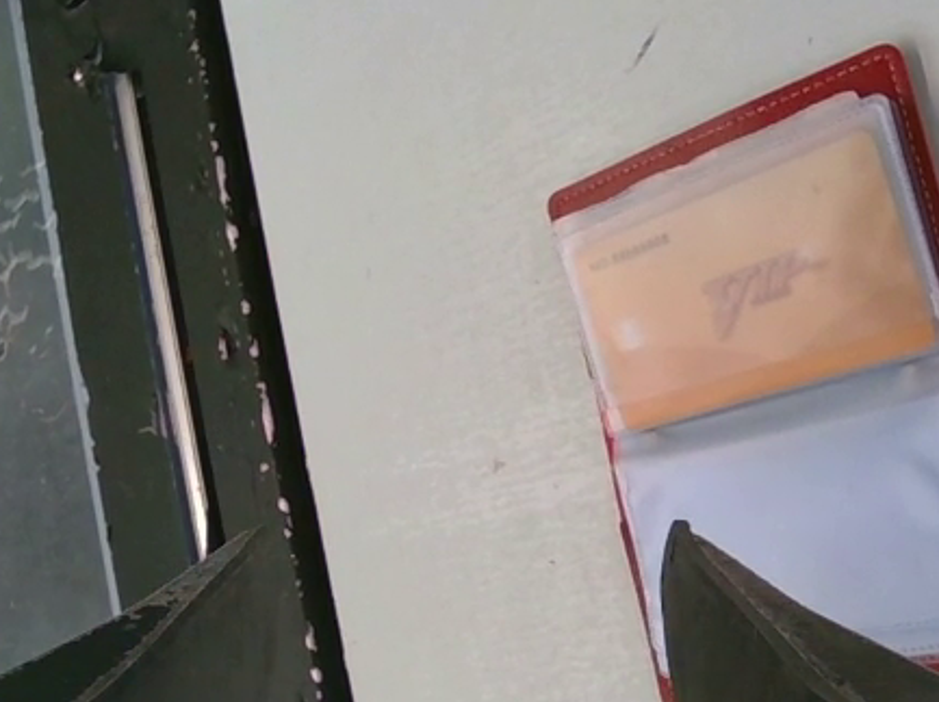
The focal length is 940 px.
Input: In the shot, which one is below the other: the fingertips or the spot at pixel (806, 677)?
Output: the spot at pixel (806, 677)
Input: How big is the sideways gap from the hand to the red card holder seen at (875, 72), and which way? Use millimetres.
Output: right by 100
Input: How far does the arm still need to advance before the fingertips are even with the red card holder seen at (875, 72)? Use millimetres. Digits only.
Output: 135
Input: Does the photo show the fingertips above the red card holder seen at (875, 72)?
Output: no
